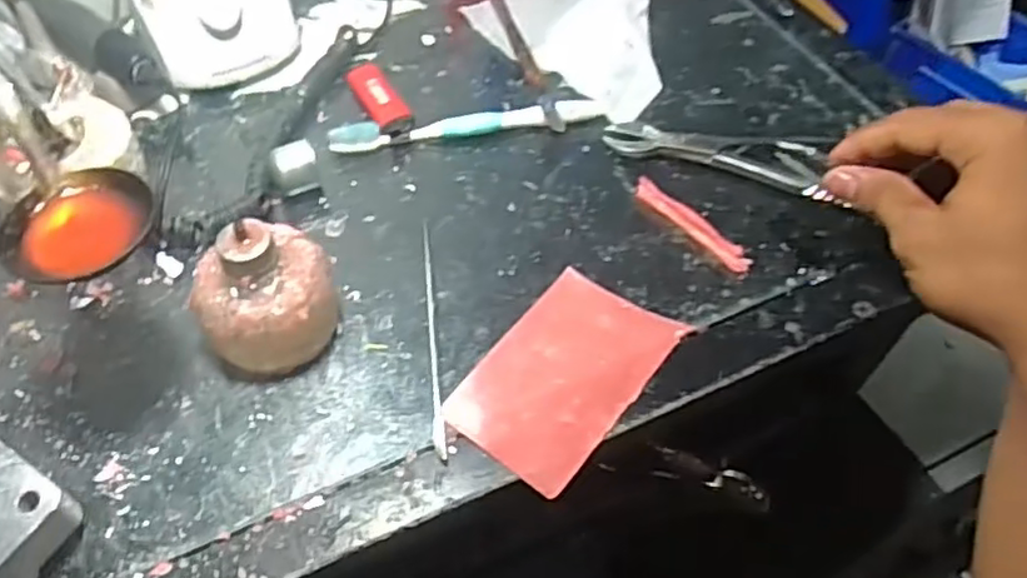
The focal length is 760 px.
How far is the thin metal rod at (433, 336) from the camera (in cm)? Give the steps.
Edges: (422, 231), (445, 464)
Physical size across the view ≈ 13.3 cm
Apparent size = sqrt((445 - 422)^2 + (464 - 231)^2) = 234 px
Distance from the camera = focal length * physical size / apparent size = 760 * 13.3 / 234 = 43.2 cm
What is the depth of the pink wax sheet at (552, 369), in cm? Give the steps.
Edges: (622, 297), (490, 459)
Physical size across the view ≈ 11.3 cm
Apparent size = sqrt((622 - 490)^2 + (459 - 297)^2) = 209 px
Distance from the camera = focal length * physical size / apparent size = 760 * 11.3 / 209 = 41.1 cm
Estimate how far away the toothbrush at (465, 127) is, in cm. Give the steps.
Edges: (327, 143), (604, 108)
Physical size across the view ≈ 18.7 cm
Apparent size = sqrt((604 - 327)^2 + (143 - 108)^2) = 279 px
Distance from the camera = focal length * physical size / apparent size = 760 * 18.7 / 279 = 50.9 cm
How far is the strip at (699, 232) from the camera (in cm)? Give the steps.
Edges: (636, 183), (749, 270)
Physical size across the view ≈ 8.6 cm
Apparent size = sqrt((749 - 636)^2 + (270 - 183)^2) = 143 px
Distance from the camera = focal length * physical size / apparent size = 760 * 8.6 / 143 = 45.7 cm
